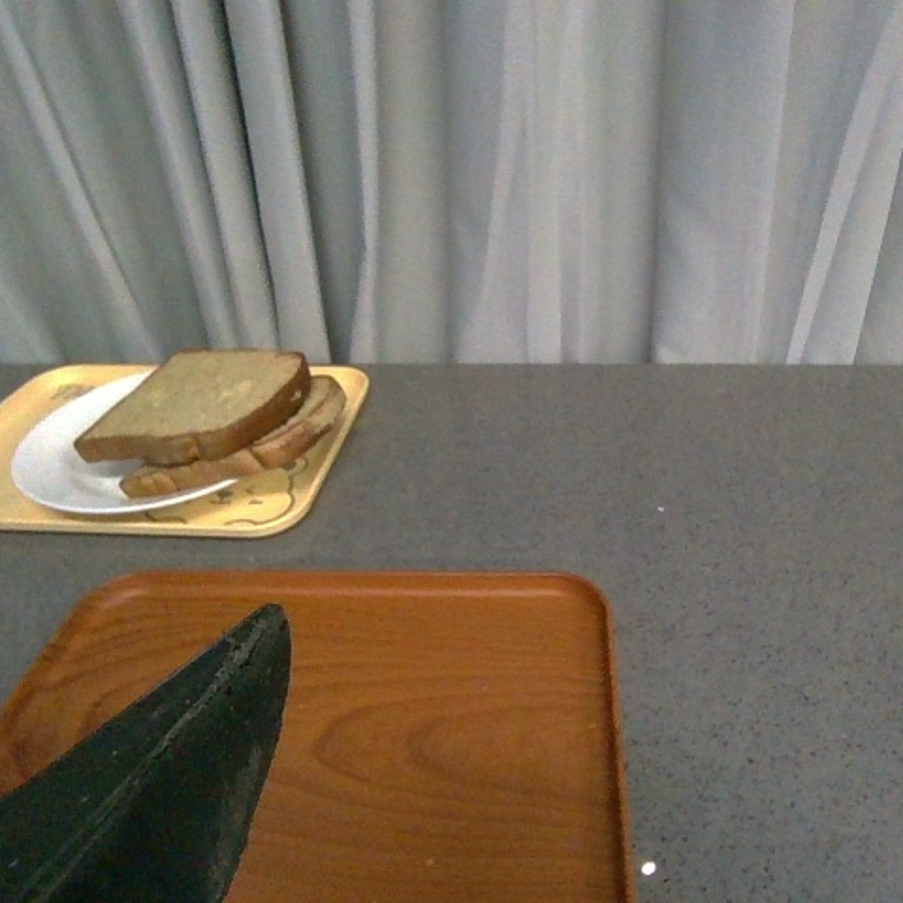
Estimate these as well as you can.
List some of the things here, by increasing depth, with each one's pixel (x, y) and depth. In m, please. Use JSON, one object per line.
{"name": "bread slice", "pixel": [196, 405], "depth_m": 0.504}
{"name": "bread slice", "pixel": [322, 409], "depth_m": 0.530}
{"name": "white plate", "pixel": [47, 469], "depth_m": 0.546}

